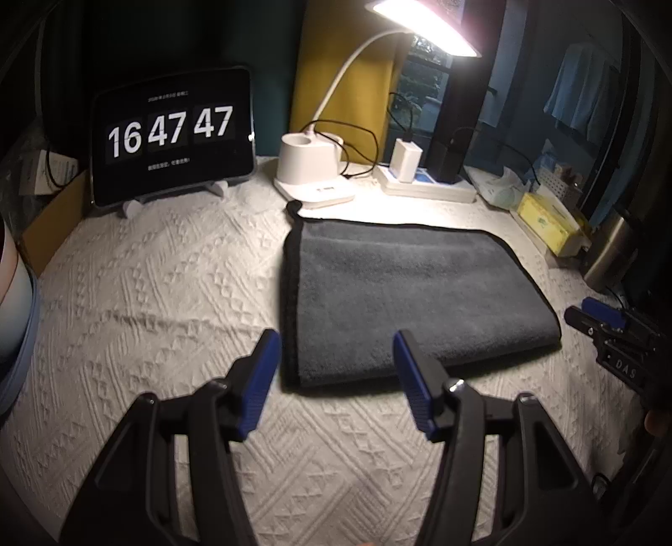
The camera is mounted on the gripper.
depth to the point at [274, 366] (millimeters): 105
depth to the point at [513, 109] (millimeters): 1501
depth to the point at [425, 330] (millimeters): 190
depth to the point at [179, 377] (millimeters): 149
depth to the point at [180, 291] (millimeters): 200
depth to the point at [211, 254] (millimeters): 237
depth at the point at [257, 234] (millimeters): 268
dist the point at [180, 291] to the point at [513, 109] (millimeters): 2567
